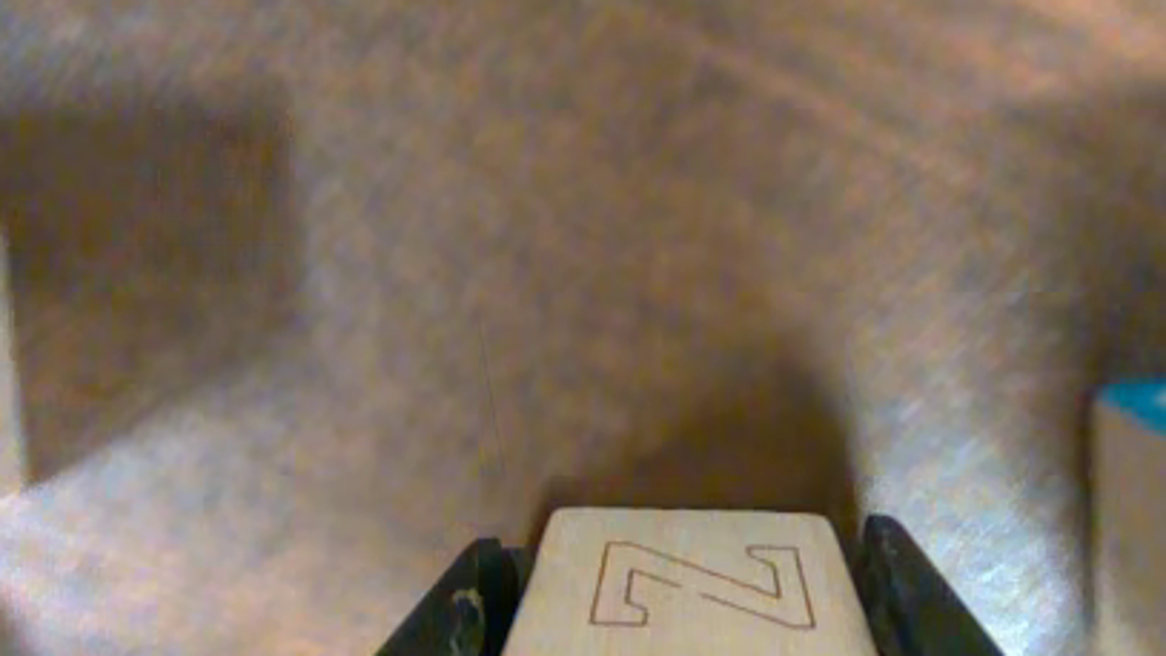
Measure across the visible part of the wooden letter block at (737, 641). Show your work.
Real size ≈ 3.0 cm
Endpoints: (508, 641), (872, 641)
Size in pixels = 872 - 508 = 364 px
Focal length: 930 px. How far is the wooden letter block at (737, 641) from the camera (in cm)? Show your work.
Depth = focal length * real size / size in pixels = 930 * 3.0 / 364 = 7.7 cm
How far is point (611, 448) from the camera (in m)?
0.102
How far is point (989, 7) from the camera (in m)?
0.097
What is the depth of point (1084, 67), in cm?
9.8
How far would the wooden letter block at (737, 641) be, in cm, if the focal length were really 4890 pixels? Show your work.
Depth = focal length * real size / size in pixels = 4890 * 3.0 / 364 = 40.3 cm
